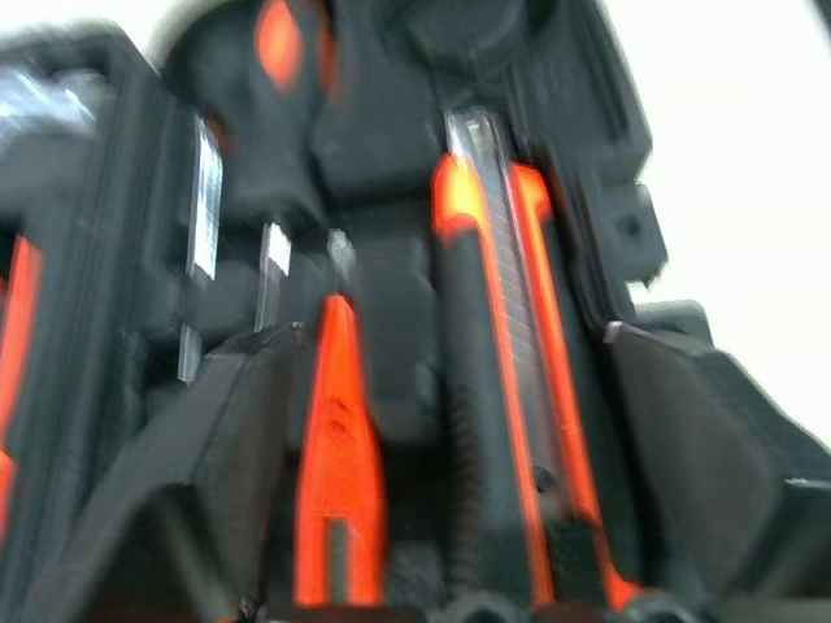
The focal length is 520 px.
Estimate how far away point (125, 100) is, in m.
0.17
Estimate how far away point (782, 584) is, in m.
0.06
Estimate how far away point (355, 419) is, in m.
0.11
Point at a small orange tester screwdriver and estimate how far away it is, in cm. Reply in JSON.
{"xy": [336, 467], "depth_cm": 10.6}
